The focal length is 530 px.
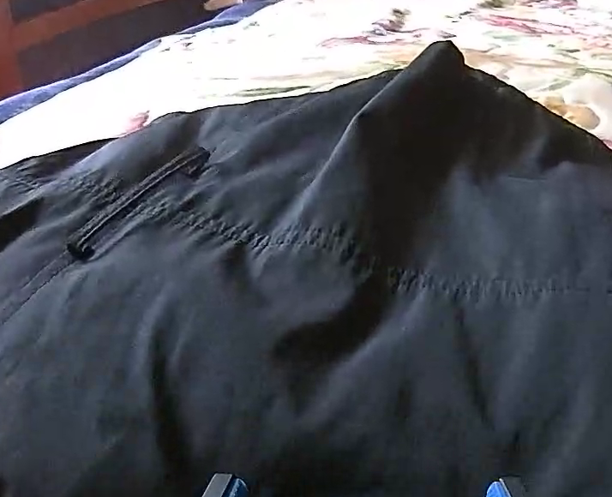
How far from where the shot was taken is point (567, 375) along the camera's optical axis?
6.17 inches

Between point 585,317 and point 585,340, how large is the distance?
0.036 ft

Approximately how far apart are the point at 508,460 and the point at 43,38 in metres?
1.522

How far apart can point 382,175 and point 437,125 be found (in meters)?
0.062

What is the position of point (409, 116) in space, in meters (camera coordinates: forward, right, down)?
(0.278, 0.053, -0.073)

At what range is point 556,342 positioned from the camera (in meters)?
0.167

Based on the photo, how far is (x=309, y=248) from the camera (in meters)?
0.209

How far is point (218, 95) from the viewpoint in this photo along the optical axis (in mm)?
559

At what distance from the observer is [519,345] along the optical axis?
0.167 metres

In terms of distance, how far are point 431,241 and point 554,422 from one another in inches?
3.56

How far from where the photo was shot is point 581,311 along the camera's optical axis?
6.92 inches

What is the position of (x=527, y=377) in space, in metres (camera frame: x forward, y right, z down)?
(0.158, 0.072, 0.040)

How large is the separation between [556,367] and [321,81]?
451 millimetres

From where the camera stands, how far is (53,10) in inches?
49.81

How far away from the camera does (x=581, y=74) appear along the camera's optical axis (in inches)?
20.44

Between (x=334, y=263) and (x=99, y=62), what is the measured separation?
153.2 cm

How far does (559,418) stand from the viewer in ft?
0.483

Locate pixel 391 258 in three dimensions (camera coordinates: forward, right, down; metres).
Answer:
(0.205, 0.033, 0.004)
